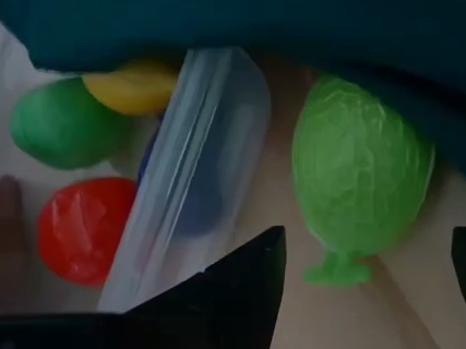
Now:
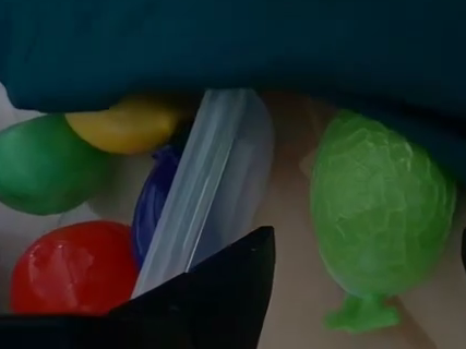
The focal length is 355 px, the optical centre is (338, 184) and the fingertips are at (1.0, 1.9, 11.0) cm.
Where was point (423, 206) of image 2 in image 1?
[393, 166]
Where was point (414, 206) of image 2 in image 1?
[383, 166]
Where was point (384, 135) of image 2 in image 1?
[358, 97]
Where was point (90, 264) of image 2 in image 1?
[103, 214]
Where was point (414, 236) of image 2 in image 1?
[383, 195]
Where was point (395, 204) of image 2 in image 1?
[364, 163]
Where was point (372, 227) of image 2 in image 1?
[342, 185]
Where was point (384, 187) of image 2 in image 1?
[354, 146]
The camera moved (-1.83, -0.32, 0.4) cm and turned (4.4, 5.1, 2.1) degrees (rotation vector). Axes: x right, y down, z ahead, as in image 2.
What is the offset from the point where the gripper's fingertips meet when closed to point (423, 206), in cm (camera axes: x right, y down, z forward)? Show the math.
Same point in image 1: (393, 166)
Lens distortion: small
With the camera's turn undone = (393, 166) rotated by (-4.4, -5.1, -2.1) degrees = (361, 192)
Parallax in x = 361 − 423 = -62 px
Pixels from centre = 361 − 338 = 23 px
Depth = (focal length × move right − pixels from centre × move ahead) / parallax = (355 × (-1.83) − 23 × 0.4) / (-62) = (-649.65 − 9.2) / (-62) = -658.85 / (-62) = 10.6 cm
Right of the camera = (x − centre x) × depth / focal length = (423 − 338) × 10.6 / 355 = 2.5 cm
Down from the camera = (y − centre y) × depth / focal length = (206 − 184) × 10.6 / 355 = 0.7 cm
From the fingertips = (right, down, depth) − fingertips = (2.5, 0.7, 10.6) − (1.0, 1.9, 11.0) = (1.5, -1.2, -0.4) cm
If I closed now, would that point be between the fingertips? maybe
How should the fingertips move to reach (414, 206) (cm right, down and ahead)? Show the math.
Same point in image 1: (383, 166)
Lens distortion: small
With the camera's turn undone = (383, 166) rotated by (-4.4, -5.1, -2.1) degrees = (351, 192)
Parallax in x = 351 − 414 = -63 px
Pixels from centre = 351 − 338 = 13 px
Depth = (focal length × move right − pixels from centre × move ahead) / parallax = (355 × (-1.83) − 13 × 0.4) / (-63) = (-649.65 − 5.2) / (-63) = -654.85 / (-63) = 10.4 cm
Right of the camera = (x − centre x) × depth / focal length = (414 − 338) × 10.4 / 355 = 2.2 cm
Down from the camera = (y − centre y) × depth / focal length = (206 − 184) × 10.4 / 355 = 0.6 cm
From the fingertips = (right, down, depth) − fingertips = (2.2, 0.6, 10.4) − (1.0, 1.9, 11.0) = (1.2, -1.3, -0.6) cm
If I closed now, would that point be between the fingertips? maybe
